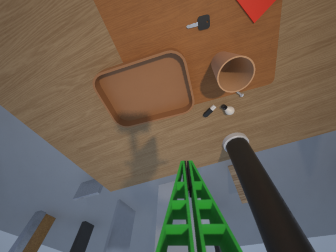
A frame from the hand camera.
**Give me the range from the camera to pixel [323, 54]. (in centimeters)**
The distance from the camera to pixel [323, 54] is 38cm.

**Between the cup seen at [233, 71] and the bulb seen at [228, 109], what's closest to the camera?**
Looking at the cup seen at [233, 71] and the bulb seen at [228, 109], what sits nearer the lens is the cup.

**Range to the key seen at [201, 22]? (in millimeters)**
Measured from the camera, the key seen at [201, 22] is 339mm away.

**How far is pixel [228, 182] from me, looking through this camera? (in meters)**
The z-distance from the camera to pixel [228, 182] is 1.91m.

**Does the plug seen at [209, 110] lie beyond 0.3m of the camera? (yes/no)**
yes

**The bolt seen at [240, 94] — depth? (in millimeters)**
The distance from the camera to the bolt seen at [240, 94] is 439mm.

